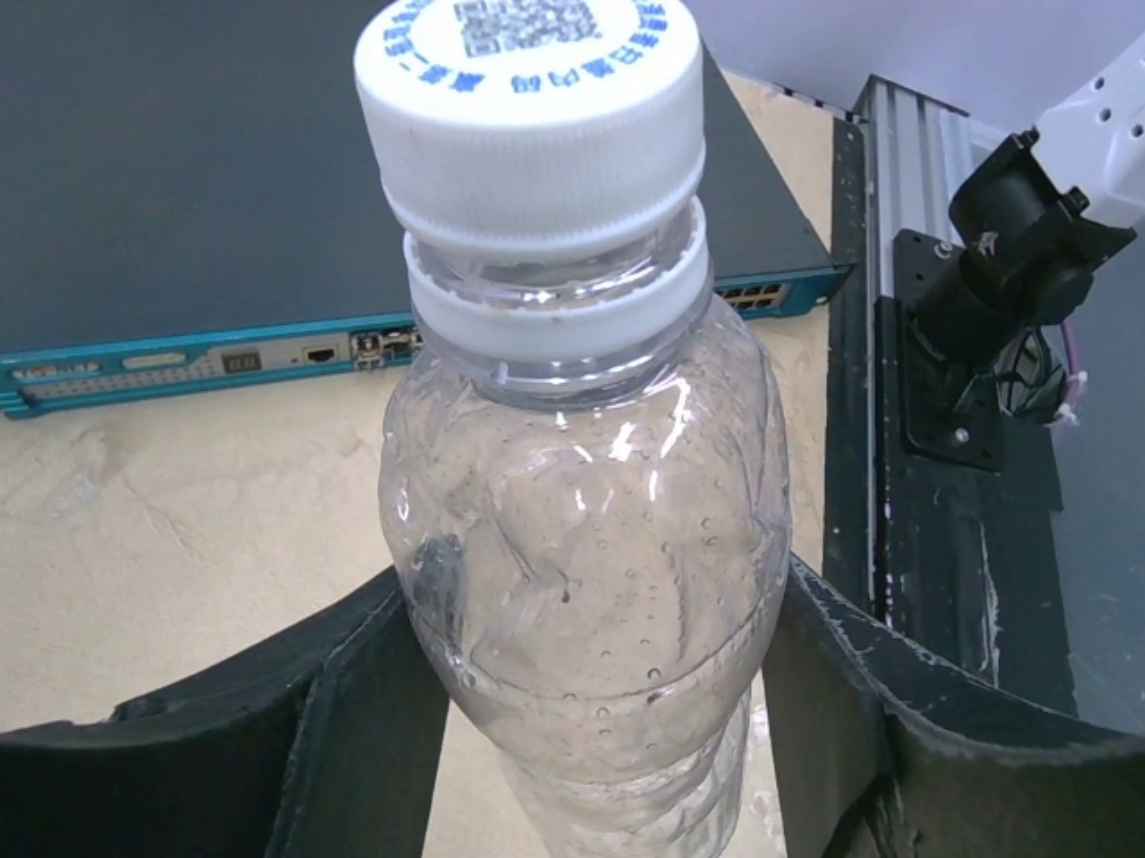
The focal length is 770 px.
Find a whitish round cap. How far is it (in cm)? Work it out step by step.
Position in the image: (532, 97)
Edges: (369, 131), (702, 131)
Span in pixels = 702 - 369 = 333 px
True span ~ 2.7 cm
Distance = focal length * true span / span in pixels = 770 * 2.7 / 333 = 6.2 cm
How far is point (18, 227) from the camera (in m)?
0.346
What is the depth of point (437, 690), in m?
0.124
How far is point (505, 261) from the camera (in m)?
0.067
